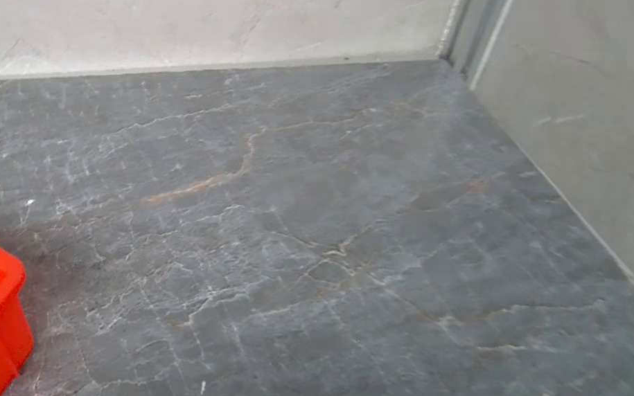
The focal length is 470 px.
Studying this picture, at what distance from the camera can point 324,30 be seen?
47.4cm

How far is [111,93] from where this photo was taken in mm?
390

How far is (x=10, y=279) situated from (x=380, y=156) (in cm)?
27.2

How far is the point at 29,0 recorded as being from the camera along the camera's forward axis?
376 millimetres

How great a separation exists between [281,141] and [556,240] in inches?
7.56

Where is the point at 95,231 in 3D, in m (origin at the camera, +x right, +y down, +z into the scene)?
(-0.145, 0.021, 0.280)

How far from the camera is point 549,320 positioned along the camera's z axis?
0.968 feet

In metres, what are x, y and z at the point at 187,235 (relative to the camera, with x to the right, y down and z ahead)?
(-0.085, 0.023, 0.291)

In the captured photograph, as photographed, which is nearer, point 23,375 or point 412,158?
point 23,375

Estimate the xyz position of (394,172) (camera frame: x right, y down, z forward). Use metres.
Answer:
(0.052, -0.018, 0.367)

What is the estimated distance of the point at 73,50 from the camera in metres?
0.411

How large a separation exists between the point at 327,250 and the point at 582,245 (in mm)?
162

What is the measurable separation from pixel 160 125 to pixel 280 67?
14.1 centimetres

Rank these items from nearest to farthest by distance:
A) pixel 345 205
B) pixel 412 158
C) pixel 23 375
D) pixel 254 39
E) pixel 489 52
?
pixel 23 375
pixel 345 205
pixel 412 158
pixel 254 39
pixel 489 52

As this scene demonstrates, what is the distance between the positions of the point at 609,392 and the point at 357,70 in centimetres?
30.0

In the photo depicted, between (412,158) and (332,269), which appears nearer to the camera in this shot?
(332,269)

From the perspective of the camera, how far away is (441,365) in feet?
0.859

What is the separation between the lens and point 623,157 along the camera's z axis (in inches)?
15.76

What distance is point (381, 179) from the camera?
0.358m

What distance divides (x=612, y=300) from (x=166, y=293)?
0.842 feet

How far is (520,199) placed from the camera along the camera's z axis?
364 mm

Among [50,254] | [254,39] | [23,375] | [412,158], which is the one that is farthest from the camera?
[254,39]

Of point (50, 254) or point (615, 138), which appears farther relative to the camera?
point (615, 138)
